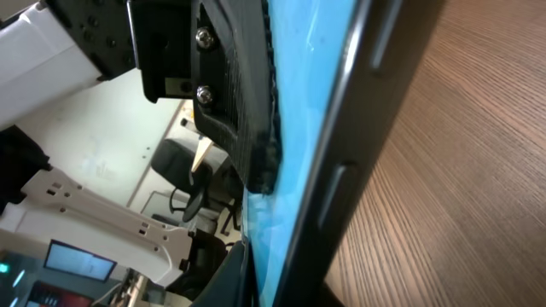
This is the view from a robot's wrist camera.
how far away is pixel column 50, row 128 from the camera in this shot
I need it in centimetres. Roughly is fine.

About 259 centimetres.

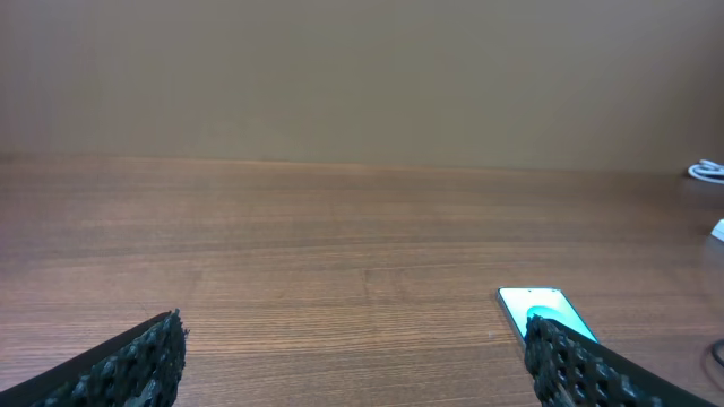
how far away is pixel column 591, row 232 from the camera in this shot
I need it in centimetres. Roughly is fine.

About 51 centimetres.

